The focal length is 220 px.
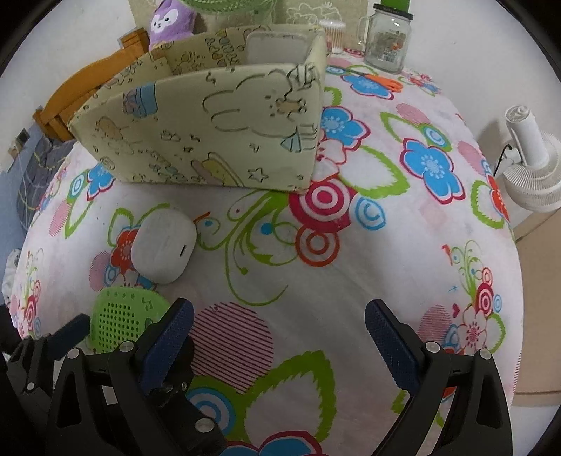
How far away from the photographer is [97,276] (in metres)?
0.14

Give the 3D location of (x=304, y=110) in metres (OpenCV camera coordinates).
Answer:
(0.012, -0.062, 0.089)

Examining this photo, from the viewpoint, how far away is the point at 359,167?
16.8cm

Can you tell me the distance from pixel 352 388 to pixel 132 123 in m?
0.21

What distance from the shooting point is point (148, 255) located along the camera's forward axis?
12.5cm

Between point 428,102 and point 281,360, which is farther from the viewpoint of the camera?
point 428,102

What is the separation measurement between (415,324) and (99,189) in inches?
13.12

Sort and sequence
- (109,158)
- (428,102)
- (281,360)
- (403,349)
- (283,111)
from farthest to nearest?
(428,102) → (109,158) → (281,360) → (283,111) → (403,349)

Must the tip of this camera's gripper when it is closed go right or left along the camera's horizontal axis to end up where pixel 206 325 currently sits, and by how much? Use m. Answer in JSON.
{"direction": "left", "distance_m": 0.047}

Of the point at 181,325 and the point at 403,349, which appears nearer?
the point at 403,349

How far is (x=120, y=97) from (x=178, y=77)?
0.04 metres

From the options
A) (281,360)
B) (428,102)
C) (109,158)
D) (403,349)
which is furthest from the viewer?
(428,102)

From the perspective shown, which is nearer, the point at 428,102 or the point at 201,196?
the point at 201,196

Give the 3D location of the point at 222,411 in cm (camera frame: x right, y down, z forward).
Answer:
(-3.6, 10.7, 10.0)

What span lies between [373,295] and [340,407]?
0.07 m

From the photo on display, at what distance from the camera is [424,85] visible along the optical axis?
0.26 metres

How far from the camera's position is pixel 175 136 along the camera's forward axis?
0.363 feet

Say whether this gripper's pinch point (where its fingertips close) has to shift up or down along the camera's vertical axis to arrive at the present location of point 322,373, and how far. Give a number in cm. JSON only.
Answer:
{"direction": "down", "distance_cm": 4.3}

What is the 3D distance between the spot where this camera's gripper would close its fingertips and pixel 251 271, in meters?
0.03

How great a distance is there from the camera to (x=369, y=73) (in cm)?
26.1

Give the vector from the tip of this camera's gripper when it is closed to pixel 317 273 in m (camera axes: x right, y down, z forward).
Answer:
(0.023, -0.015, 0.005)

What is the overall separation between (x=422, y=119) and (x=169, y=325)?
329 millimetres

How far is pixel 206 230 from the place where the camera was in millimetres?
151

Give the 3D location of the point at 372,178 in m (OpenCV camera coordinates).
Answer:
(0.078, -0.052, 0.163)

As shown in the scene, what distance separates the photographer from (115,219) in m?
0.16

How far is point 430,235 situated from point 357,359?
0.354 feet

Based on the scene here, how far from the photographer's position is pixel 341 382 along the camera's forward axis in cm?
10.5
